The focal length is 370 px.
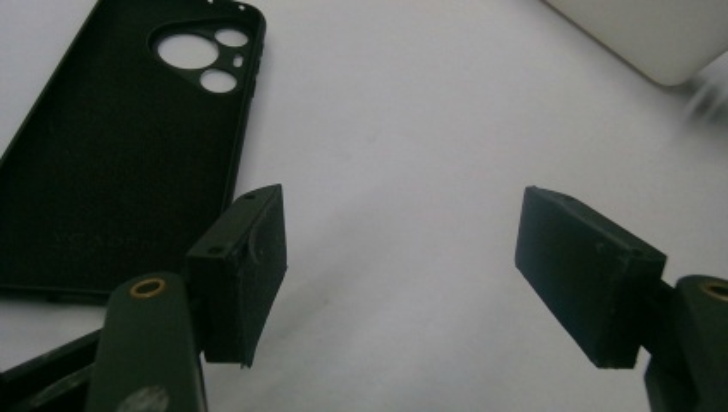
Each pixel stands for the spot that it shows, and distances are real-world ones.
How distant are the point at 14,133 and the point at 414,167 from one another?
0.173 meters

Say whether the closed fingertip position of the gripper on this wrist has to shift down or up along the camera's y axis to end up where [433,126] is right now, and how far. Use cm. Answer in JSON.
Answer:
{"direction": "up", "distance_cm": 4.8}

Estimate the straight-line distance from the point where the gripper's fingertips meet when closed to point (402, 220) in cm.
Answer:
6.6

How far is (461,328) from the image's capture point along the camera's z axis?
0.516 feet

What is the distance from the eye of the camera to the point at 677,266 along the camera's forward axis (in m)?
0.212

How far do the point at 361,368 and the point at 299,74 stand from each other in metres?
0.155

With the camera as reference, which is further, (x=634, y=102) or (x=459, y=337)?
(x=634, y=102)

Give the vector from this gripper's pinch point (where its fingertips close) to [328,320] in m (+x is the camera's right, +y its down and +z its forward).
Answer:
(-0.024, 0.042, 0.032)

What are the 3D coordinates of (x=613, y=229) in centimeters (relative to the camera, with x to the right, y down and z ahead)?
(5.2, 0.5, 7.6)

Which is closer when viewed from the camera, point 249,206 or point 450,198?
point 249,206

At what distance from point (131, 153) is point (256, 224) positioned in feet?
0.353

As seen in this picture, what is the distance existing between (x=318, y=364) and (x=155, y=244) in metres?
0.075

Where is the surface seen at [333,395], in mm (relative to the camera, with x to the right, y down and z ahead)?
(-11, 67, 131)

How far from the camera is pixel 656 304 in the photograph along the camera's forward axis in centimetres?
6.8

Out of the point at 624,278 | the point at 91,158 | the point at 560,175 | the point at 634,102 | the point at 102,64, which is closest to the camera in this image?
the point at 624,278

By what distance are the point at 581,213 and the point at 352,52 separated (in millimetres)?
186

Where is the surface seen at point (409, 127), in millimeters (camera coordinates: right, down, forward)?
(25, -44, 210)

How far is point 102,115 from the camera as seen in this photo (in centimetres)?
16.0

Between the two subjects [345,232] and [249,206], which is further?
[345,232]

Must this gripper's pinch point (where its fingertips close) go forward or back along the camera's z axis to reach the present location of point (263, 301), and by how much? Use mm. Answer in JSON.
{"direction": "back", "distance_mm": 28}

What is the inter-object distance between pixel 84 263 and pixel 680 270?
0.956ft

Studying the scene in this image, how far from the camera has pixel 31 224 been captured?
0.131 metres

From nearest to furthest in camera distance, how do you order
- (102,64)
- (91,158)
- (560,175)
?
(91,158)
(102,64)
(560,175)

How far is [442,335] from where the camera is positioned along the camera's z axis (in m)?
0.153

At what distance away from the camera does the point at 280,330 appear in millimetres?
137

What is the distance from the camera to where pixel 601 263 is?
7.3 centimetres

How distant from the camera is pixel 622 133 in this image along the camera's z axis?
266 mm
